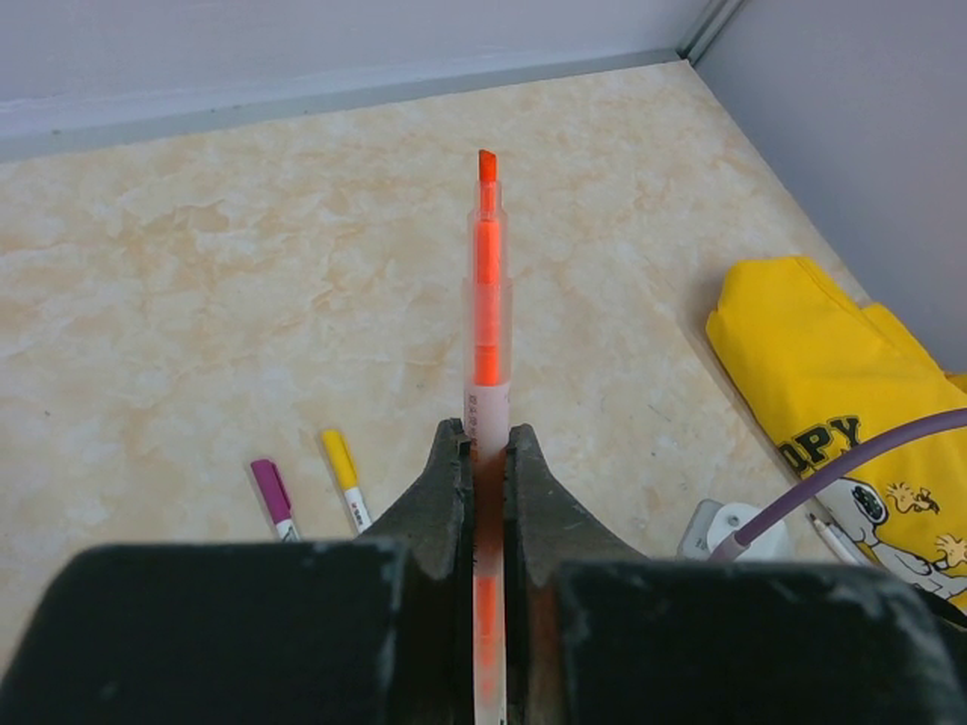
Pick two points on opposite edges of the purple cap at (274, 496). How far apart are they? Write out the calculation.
Real size ≈ 4.0 cm
Edge pixels: (261, 460), (283, 519)
Size in the image = √((283 - 261)² + (519 - 460)²) = 63 px
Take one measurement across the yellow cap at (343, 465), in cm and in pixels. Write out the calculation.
Real size ≈ 4.0 cm
Edge pixels: (329, 431), (352, 487)
Size in the image = √((352 - 329)² + (487 - 431)²) = 61 px
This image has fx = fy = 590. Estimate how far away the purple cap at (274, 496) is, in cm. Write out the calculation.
Distance from the camera = focal length · real size / size in the image = 590 · 4.0 / 63 = 37.5 cm
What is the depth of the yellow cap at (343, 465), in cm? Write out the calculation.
Distance from the camera = focal length · real size / size in the image = 590 · 4.0 / 61 = 38.7 cm
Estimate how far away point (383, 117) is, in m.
0.540
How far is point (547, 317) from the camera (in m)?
0.509
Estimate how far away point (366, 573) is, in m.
0.034
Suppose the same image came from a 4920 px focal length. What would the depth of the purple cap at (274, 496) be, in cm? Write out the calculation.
Distance from the camera = focal length · real size / size in the image = 4920 · 4.0 / 63 = 312.4 cm
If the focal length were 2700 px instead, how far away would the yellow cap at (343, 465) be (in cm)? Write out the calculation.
Distance from the camera = focal length · real size / size in the image = 2700 · 4.0 / 61 = 177.0 cm
